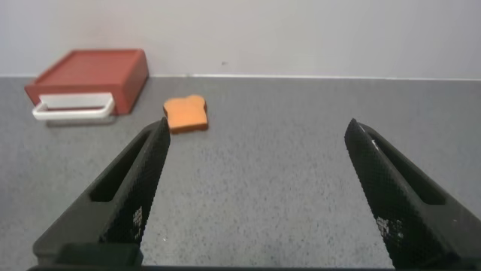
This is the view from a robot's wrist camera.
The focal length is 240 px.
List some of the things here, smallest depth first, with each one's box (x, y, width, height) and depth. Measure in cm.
red box with handle: [25, 49, 123, 71]; 50.7 cm
orange toy bread slice: [163, 95, 45, 39]; 52.9 cm

